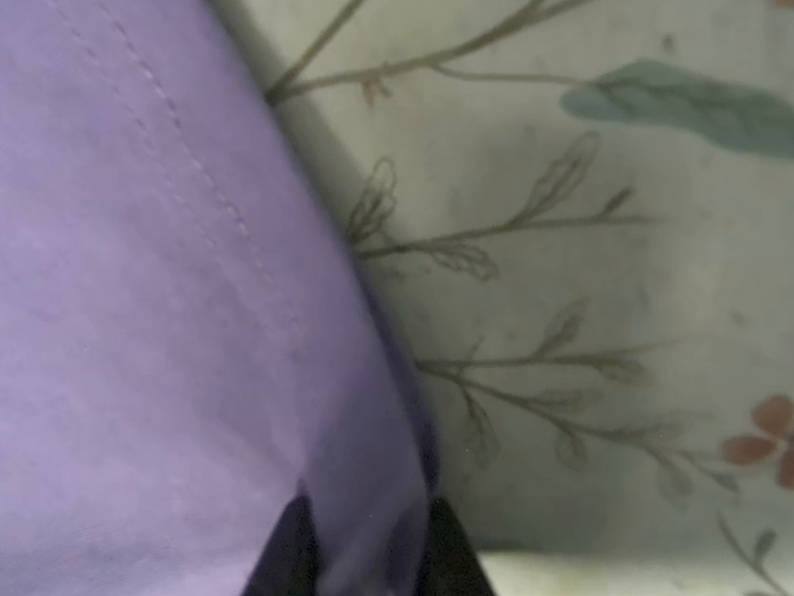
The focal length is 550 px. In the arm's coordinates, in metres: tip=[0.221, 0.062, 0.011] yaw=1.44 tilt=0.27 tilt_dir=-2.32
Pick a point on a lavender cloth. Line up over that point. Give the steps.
Lavender cloth: at (6, 346)
Spot straight below the gripper: (364, 530)
Offset right in the image ≈ -0.063 m
Offset up in the image ≈ 0.027 m
Image right, in the arm's axes = (cos(yaw), sin(yaw)) = (cos(1.44), sin(1.44)) = (0.130, 0.991)
Image up, in the arm's axes = (-sin(yaw), cos(yaw)) = (-0.991, 0.130)
Move = offset right * image right + offset up * image up = -0.063 * (0.130, 0.991) + 0.027 * (-0.991, 0.130) = (-0.035, -0.059) m
Goal = tip + move = (0.221, 0.062) + (-0.035, -0.059) = (0.186, 0.003) m
Distance to move = sqrt((-0.035)^2 + (-0.059)^2) = 0.069 m
Lined up already (within 0.02 m)? 0.069 >= 0.02, so no
